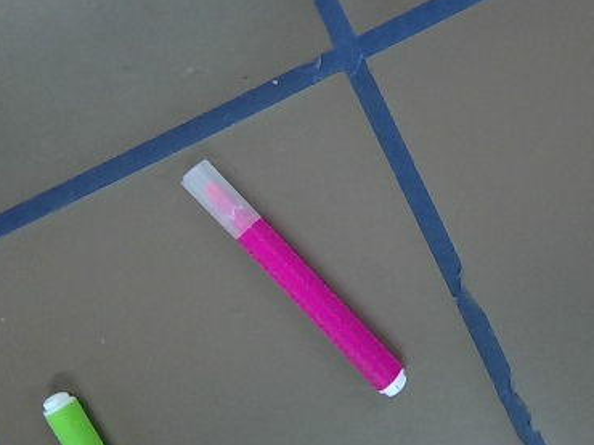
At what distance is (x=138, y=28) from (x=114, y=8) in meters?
0.013

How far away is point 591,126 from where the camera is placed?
0.305 meters

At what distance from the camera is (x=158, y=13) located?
33.3 cm

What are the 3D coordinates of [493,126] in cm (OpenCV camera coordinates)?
(8.4, -4.1, 31.3)

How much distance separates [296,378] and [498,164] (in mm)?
133

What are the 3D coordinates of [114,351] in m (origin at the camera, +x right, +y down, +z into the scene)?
(-0.084, 0.060, 0.359)

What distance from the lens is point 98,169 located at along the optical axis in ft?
1.143

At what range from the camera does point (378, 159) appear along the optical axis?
32.4 cm

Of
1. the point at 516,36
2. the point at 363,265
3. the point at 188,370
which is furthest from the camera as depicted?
the point at 188,370

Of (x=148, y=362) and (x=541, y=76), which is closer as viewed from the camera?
(x=541, y=76)

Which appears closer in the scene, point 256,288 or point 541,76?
point 541,76

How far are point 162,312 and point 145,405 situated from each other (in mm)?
46

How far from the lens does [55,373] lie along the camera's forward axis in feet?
1.201

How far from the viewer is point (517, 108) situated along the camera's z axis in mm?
310

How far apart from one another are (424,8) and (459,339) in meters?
0.145

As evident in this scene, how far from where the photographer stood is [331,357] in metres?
0.340

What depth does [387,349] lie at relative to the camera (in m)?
0.334

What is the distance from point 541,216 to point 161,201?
169 millimetres

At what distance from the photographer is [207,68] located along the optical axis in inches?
13.09

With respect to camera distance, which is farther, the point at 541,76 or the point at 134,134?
the point at 134,134

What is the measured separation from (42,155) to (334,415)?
17.8 cm

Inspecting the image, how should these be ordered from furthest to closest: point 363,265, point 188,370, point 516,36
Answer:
point 188,370 → point 363,265 → point 516,36

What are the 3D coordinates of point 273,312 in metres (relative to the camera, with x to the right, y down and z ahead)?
(-0.010, 0.041, 0.342)
